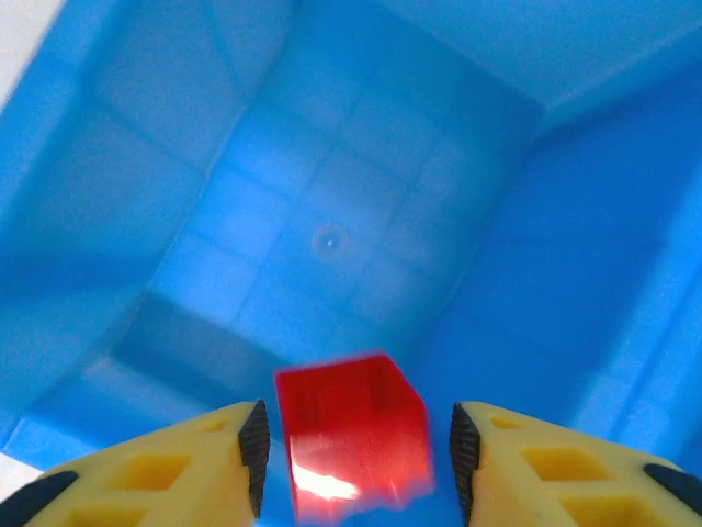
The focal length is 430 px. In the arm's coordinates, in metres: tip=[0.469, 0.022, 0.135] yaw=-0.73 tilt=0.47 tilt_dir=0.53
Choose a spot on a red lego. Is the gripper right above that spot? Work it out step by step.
Red lego: pixel (354, 417)
Going straight down, the gripper lands at: (357, 420)
Error right in the picture: about -0.001 m
Error up in the picture: about 0.001 m
Picture right, in the arm's axes = (cos(yaw), sin(yaw)) = (cos(-0.73), sin(-0.73)) = (0.745, -0.667)
Picture up, in the arm's axes = (-sin(yaw), cos(yaw)) = (0.667, 0.745)
Move = error right * picture right + error up * picture up = -0.001 * (0.745, -0.667) + 0.001 * (0.667, 0.745) = (0.000, 0.001) m
Target = tip + move = (0.469, 0.022) + (0.000, 0.001) = (0.469, 0.023) m
Distance to move = sqrt(0.000^2 + 0.001^2) = 0.001 m
Lined up (within 0.02 m)? 0.001 < 0.02, so yes
